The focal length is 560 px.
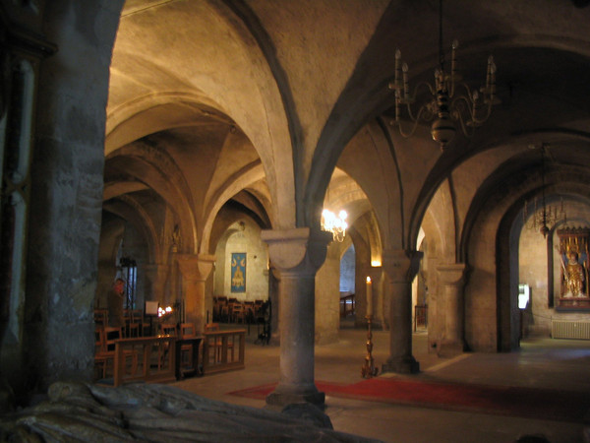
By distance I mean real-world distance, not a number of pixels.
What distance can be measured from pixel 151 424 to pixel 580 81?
777 centimetres

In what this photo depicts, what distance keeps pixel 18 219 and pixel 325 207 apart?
1254 cm

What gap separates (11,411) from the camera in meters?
2.29

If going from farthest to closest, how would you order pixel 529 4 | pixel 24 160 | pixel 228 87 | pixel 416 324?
pixel 416 324 > pixel 228 87 > pixel 529 4 > pixel 24 160

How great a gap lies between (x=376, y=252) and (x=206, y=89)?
46.1 ft

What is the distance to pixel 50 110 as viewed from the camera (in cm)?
277

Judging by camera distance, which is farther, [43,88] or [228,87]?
[228,87]

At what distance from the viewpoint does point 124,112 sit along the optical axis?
9211 mm

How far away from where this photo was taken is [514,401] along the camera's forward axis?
24.0 ft

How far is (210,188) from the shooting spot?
1255 cm

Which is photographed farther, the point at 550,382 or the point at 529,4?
the point at 550,382

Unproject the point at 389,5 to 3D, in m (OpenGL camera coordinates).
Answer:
(1.00, 2.28, -5.88)

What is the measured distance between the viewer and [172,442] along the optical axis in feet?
6.94

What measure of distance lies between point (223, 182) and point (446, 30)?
7.09 meters

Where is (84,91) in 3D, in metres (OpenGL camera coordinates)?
(-1.10, 0.68, -2.89)

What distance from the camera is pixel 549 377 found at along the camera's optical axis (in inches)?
374

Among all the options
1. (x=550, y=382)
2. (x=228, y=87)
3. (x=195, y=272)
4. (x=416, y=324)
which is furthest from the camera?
(x=416, y=324)

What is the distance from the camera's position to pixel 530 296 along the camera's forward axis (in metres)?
19.2

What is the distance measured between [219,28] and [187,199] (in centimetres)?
650

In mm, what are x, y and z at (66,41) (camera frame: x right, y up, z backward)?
(-1178, 925, -2867)

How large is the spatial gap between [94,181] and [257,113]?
4.40 m

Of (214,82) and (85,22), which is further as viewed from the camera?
(214,82)

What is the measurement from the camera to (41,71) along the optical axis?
2754 millimetres
